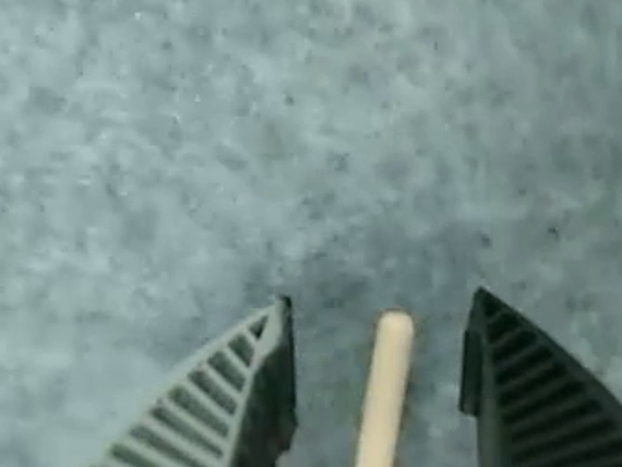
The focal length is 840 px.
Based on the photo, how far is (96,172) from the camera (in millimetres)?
122

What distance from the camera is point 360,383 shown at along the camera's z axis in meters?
0.13

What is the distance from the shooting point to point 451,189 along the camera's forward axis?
0.13 m

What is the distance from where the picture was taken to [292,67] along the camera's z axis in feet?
0.40

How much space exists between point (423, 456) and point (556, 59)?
6.5 cm

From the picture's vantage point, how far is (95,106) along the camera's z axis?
0.12 m

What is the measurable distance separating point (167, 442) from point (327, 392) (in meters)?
0.04

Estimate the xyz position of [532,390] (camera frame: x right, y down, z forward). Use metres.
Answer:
(0.027, 0.019, 0.102)

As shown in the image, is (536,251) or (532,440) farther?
(536,251)

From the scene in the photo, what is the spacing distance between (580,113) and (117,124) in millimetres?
70

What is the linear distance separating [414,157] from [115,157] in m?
0.04

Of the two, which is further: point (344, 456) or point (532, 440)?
point (344, 456)

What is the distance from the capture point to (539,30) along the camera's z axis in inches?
4.95

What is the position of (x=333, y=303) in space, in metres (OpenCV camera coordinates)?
(0.003, 0.011, 0.127)

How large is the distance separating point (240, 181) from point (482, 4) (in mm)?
45

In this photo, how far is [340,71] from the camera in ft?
0.41

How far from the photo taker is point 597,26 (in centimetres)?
12.7

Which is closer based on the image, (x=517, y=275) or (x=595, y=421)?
(x=595, y=421)

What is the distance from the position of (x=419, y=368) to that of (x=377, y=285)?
15mm

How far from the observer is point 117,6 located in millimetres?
119

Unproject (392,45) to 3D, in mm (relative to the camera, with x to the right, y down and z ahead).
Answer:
(12, -28, 124)
